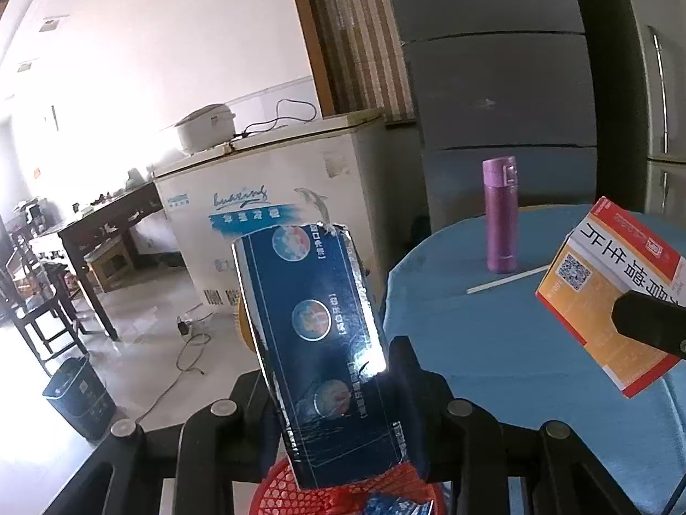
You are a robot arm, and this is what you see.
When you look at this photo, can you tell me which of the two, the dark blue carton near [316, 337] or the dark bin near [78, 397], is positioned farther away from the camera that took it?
That's the dark bin.
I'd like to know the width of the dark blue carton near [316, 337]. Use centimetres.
That'd be about 3.9 centimetres.
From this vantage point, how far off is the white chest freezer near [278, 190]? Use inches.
It's 50.4 inches away.
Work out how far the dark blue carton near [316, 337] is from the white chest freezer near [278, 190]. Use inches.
I get 48.7 inches.
